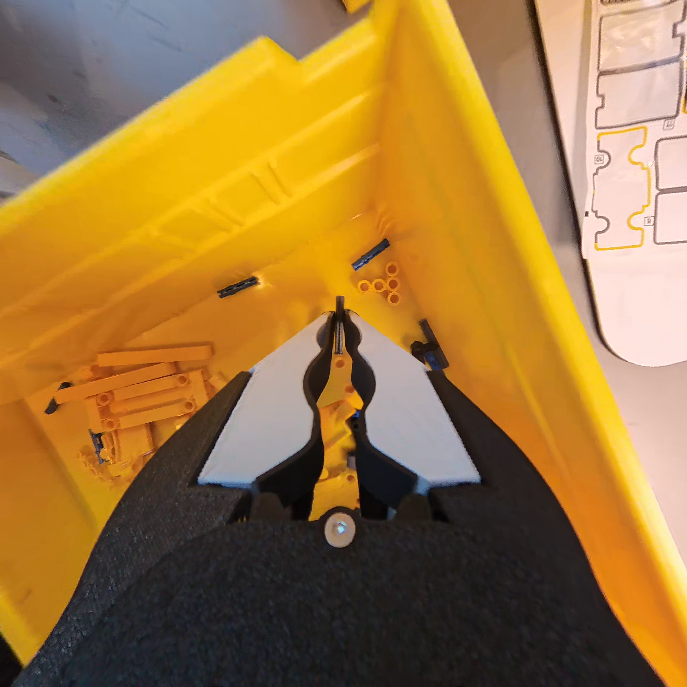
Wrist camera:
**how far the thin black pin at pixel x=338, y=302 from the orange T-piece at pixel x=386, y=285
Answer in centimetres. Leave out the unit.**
3.1

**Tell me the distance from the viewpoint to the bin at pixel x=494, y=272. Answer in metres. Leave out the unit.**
0.083

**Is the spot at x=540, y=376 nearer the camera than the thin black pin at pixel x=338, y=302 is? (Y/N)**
Y

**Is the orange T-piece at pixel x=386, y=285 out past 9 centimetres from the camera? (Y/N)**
Y

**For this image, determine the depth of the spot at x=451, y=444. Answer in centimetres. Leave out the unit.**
7.2

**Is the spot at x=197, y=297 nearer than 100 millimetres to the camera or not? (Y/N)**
N

